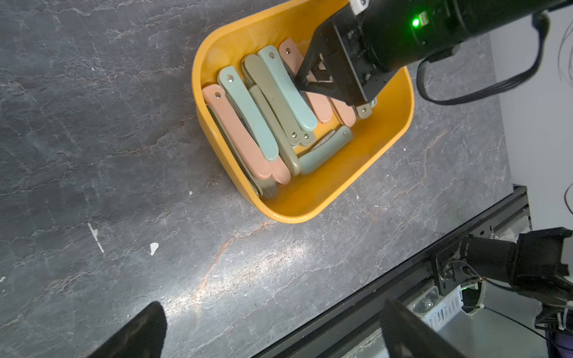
Query: Estimate how far from the lens the storage box located at <316, 194> is. Answer in a sentence.
Result: Looking through the camera, the storage box located at <316, 194> is about 22.7 cm away.
Query: Which has more distance from the camera: the spot at <116, 311> or the spot at <310, 238>? Answer in a sentence.
Result: Between the spot at <310, 238> and the spot at <116, 311>, the more distant from the lens is the spot at <310, 238>.
Query: How far back from the lens is the spot at <195, 308>? Answer in a sentence.
Result: Relative to the camera, the spot at <195, 308> sits at a depth of 21.4 cm.
Query: What's the depth to the spot at <409, 348>? Answer in a sentence.
Result: The z-distance from the camera to the spot at <409, 348> is 7.9 cm.
Query: Could you estimate how far the spot at <170, 278> is from the camera? Answer in a sentence.
Result: The spot at <170, 278> lies at roughly 20.5 cm from the camera.
